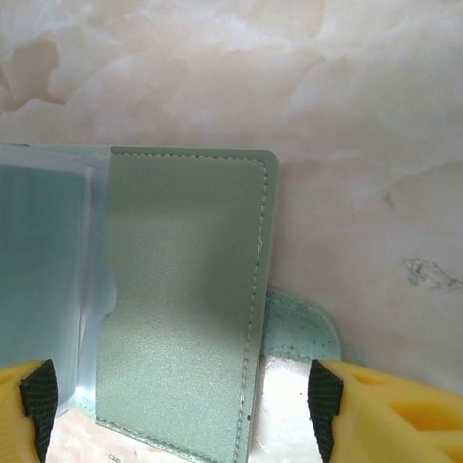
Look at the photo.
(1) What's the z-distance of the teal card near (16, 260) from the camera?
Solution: The camera sees the teal card near (16, 260) at a depth of 4.5 inches.
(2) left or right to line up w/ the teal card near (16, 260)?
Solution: Aligning the TCP with the teal card near (16, 260) requires a shift to the left.
